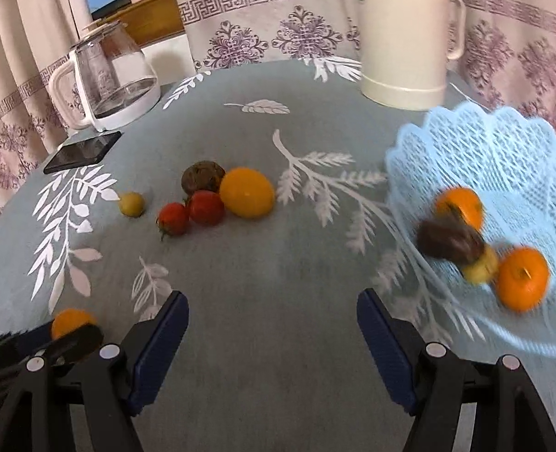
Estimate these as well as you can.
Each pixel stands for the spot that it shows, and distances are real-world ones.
[request] Kindly provide the distance between the spot at pixel column 291, row 287 and the spot at pixel column 293, row 286.
[reply] Roughly 0.002 meters.
[request] Estimate the distance that separates the spot at pixel column 358, row 364 and the spot at pixel column 261, row 201.
[reply] Looks like 0.132 meters.
[request] If you measured from the camera, how much farther would the spot at pixel column 459, row 46 be than the spot at pixel column 291, row 287?
[reply] Something like 0.101 meters.
[request] Out of the spot at pixel column 261, row 201 and the spot at pixel column 358, row 364, which is closer in?
[reply] The spot at pixel column 358, row 364 is closer to the camera.
[request] Is distance camera to the spot at pixel column 337, row 296 smaller than 0.4 meters? Reply YES or NO.
[reply] YES
[request] I'd like the distance from the camera to the spot at pixel column 360, row 257.
[reply] Maybe 0.184 meters.
[request] What's the straight distance from the spot at pixel column 459, row 46 over to the spot at pixel column 337, row 296?
[reply] Looks like 0.388 meters.
